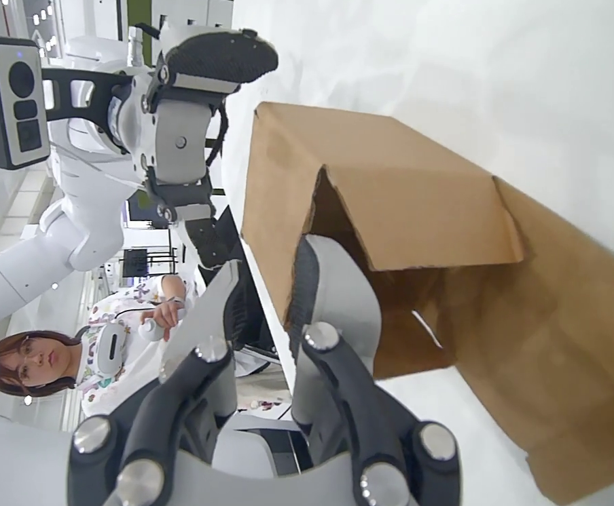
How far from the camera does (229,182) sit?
0.578 m

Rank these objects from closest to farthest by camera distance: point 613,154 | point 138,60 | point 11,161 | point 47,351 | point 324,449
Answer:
point 324,449, point 613,154, point 11,161, point 138,60, point 47,351

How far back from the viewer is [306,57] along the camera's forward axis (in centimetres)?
27.7

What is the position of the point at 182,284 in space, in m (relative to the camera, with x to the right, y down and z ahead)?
(-0.384, 0.092, 0.969)

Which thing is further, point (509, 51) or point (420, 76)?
point (420, 76)

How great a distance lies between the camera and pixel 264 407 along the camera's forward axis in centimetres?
92.3

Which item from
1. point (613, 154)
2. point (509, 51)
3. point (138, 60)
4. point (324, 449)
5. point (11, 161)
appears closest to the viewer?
point (324, 449)

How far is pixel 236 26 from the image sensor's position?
454 mm

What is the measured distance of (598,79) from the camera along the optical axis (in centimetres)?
9.9

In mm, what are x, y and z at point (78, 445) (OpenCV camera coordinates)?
(-46, 39, 59)

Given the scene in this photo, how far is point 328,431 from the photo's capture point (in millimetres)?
75

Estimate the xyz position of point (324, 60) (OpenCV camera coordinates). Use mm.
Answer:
(14, -152, 252)

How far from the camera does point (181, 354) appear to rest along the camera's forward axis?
8.6 centimetres

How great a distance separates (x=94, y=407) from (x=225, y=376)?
99.6cm

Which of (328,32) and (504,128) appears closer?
(504,128)

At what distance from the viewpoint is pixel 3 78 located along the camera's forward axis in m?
0.138

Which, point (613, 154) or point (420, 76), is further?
point (420, 76)

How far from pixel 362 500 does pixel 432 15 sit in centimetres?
19.6

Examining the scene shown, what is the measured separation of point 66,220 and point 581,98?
558 mm

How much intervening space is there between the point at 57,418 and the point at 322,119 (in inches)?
198.03

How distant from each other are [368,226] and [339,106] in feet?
0.572

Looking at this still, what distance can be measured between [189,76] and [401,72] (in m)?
0.115

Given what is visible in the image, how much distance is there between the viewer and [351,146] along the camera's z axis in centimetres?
12.4
